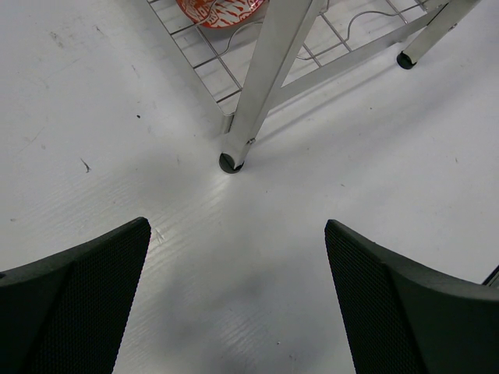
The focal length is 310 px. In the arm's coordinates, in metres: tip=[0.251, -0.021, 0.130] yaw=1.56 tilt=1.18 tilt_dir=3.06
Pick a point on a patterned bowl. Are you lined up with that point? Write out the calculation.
Patterned bowl: at (228, 13)
Spot straight below the gripper: (216, 249)
Offset right in the image ≈ -0.003 m
Offset up in the image ≈ 0.219 m
Image right, in the arm's axes = (cos(yaw), sin(yaw)) = (cos(1.56), sin(1.56)) = (0.011, 1.000)
Image up, in the arm's axes = (-sin(yaw), cos(yaw)) = (-1.000, 0.011)
Move = offset right × image right + offset up × image up = -0.003 × (0.011, 1.000) + 0.219 × (-1.000, 0.011) = (-0.219, -0.001) m
Target = tip + move = (0.251, -0.021) + (-0.219, -0.001) = (0.032, -0.022) m
Length of the move = √((-0.219)² + (-0.001)²) = 0.219 m
Lined up (within 0.02 m)? 0.219 ≥ 0.02, so no
